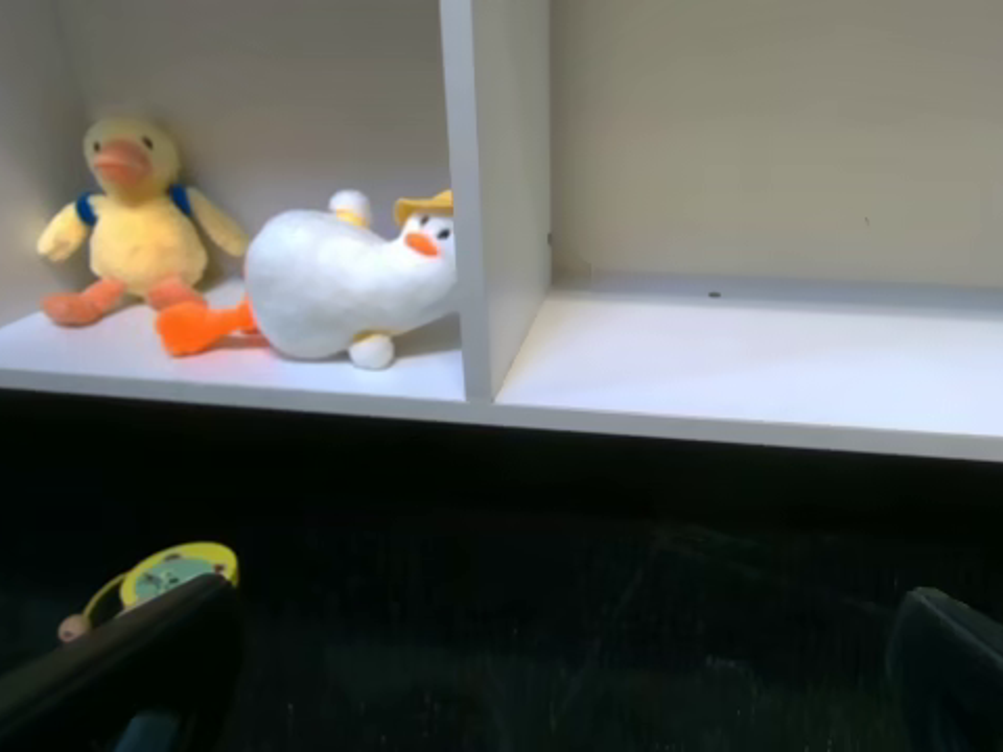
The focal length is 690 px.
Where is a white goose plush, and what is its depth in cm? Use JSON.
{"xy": [345, 289], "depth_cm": 33.5}
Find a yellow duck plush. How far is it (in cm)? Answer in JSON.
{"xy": [141, 218], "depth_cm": 41.7}
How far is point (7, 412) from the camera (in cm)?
51.1
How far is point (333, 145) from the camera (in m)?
0.450
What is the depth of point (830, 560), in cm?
35.4
